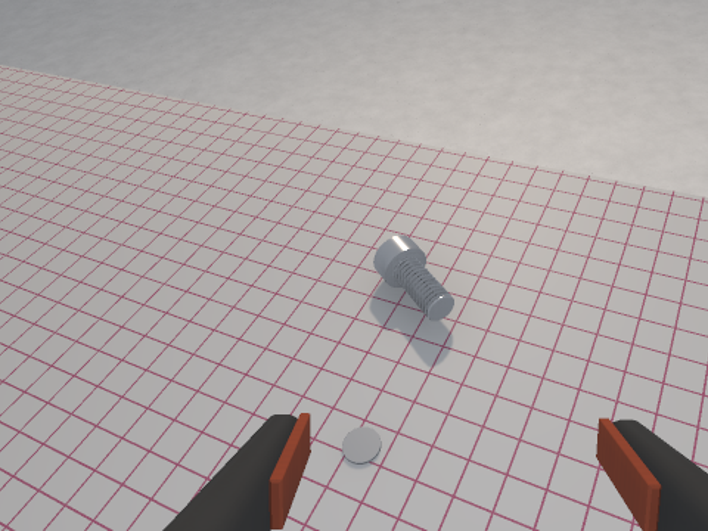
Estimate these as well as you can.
In the gripper's forward direction, the gap from the tips to the bolt measures 9.2 inches.
The approach-axis offset between the TCP and the coin is 6.7 inches.
To point right at the coin, I need to shift 1.4 inches left and 3.3 inches down.
The fingertips would draw level with pixel <148, 437> after a forward move of 7.4 inches.
Measured against the claw, the bolt lies left.
